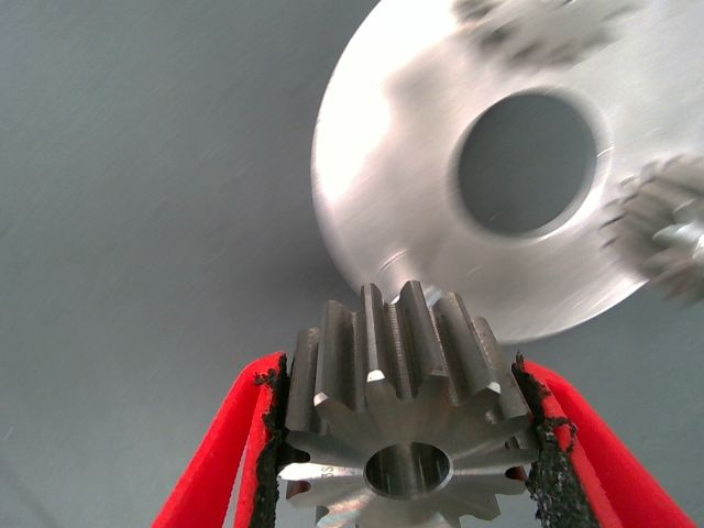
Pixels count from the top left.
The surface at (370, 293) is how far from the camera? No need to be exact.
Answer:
9 cm
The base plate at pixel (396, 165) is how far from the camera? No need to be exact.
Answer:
14 cm
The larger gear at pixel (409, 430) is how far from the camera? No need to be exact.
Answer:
8 cm
